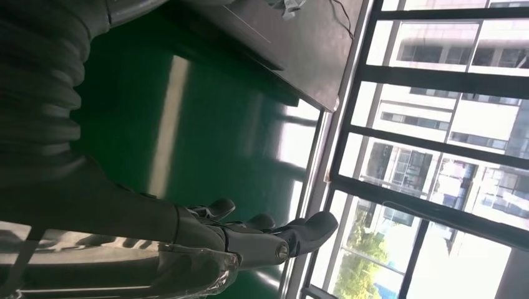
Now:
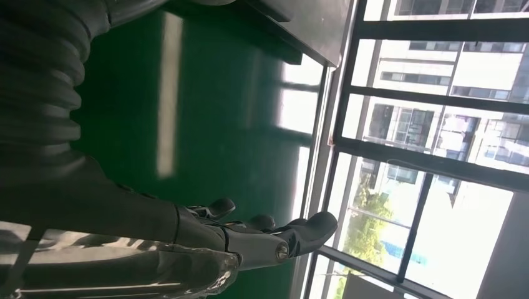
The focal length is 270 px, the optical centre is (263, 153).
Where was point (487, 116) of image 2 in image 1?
[485, 164]
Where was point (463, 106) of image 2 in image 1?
[460, 154]
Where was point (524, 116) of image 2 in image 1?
[521, 169]
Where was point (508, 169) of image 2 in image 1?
[505, 222]
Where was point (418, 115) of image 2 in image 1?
[416, 157]
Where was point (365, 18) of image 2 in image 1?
[368, 62]
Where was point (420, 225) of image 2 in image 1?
[415, 271]
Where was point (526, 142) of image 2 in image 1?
[524, 194]
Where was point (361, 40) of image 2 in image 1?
[363, 82]
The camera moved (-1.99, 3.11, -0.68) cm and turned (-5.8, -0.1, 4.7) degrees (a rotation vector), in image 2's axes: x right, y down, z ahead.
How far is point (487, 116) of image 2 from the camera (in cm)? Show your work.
Same point in image 1: (485, 164)
Lens distortion: small
With the camera's turn undone = (485, 164) rotated by (5.8, 0.1, -4.7) degrees = (486, 118)
Disparity in y = 118 - 116 = 2 px, too small to triangulate
Depth by eye ~ 237.6 cm
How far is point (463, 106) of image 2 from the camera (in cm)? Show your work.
Same point in image 1: (460, 154)
Lens distortion: small
With the camera's turn undone = (460, 154) rotated by (5.8, 0.1, -4.7) degrees = (461, 110)
Disparity in y = 110 - 106 = 4 px, too small to triangulate
Depth by eye ~ 244.6 cm
